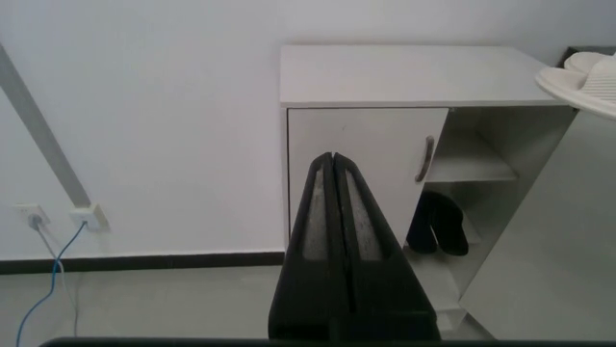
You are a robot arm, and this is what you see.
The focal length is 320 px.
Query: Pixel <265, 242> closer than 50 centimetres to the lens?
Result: nope
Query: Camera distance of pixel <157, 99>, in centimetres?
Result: approx. 67.5 centimetres
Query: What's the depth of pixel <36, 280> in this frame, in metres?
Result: approx. 0.998 metres
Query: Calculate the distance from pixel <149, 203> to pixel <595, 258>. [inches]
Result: approx. 38.2 inches
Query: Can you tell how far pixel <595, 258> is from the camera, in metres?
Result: approx. 0.529 metres
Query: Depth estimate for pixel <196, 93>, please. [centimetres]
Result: approx. 67.3 centimetres
